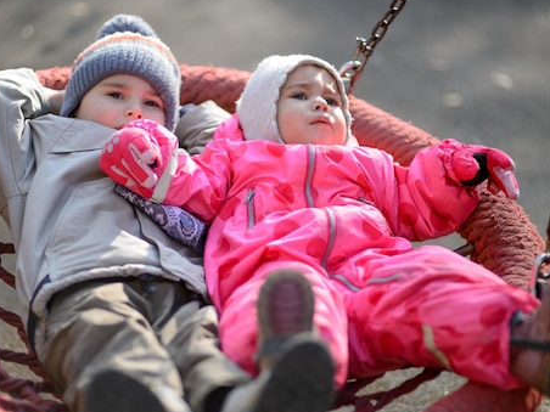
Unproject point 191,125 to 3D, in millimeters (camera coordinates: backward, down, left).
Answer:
(-2404, -222, 230)

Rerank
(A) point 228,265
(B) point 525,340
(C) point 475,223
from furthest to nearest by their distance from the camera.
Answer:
1. (C) point 475,223
2. (A) point 228,265
3. (B) point 525,340

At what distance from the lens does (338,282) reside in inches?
68.6

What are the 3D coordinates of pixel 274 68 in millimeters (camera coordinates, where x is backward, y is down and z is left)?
(-2160, -340, 2)

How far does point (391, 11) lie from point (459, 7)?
9.22 ft

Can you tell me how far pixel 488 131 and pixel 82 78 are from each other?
93.7 inches

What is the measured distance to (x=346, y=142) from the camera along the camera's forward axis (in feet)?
7.16

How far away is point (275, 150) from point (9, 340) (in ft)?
4.39

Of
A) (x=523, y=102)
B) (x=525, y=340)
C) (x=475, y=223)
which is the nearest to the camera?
(x=525, y=340)

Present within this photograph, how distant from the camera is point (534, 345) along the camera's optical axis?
140cm

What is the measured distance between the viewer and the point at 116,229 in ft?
5.98

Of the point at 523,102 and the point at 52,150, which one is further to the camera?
the point at 523,102

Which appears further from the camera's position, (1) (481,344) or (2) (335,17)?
(2) (335,17)

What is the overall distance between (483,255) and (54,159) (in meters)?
1.03

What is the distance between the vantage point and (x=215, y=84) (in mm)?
2645

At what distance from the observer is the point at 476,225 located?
2.12 m

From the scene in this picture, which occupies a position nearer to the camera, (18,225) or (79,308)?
(79,308)

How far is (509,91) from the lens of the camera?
4322 mm

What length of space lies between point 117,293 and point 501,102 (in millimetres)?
3004

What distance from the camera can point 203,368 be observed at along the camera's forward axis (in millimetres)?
1432

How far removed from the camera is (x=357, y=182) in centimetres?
201

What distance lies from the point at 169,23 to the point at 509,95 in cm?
181

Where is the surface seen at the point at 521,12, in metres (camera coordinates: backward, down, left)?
(-4.92, -1.08, -1.37)
